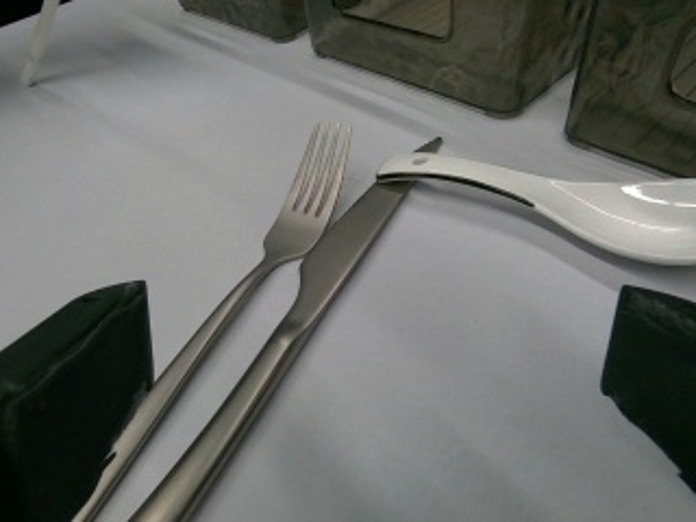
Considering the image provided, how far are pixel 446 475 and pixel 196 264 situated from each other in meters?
0.12

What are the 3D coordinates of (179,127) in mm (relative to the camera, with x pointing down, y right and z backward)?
(-78, -99, -273)

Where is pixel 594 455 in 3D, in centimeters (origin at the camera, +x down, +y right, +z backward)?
(5.1, 6.4, -12.6)

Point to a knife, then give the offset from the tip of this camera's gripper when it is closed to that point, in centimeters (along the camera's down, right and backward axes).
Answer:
(336, 255), offset (-0.9, -0.9, -7.0)

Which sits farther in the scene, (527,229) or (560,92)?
(560,92)

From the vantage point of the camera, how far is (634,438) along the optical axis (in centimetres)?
12.7

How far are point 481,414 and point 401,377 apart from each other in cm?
2.6

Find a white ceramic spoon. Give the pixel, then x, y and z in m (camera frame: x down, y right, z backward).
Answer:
(651, 214), at (-0.016, 0.104, -0.165)

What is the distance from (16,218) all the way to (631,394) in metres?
0.27

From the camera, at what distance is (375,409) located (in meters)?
0.14

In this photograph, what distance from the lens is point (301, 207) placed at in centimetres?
20.5

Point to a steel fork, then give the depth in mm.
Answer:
(303,205), 205 mm

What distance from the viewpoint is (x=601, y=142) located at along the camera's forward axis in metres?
0.20

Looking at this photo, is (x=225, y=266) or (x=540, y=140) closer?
(x=225, y=266)

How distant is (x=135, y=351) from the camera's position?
74 millimetres

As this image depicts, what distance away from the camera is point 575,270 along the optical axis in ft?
0.54

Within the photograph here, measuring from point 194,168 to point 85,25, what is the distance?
298 millimetres

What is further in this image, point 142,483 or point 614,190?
point 614,190

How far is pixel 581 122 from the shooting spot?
0.660ft

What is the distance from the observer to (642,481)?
0.12 m
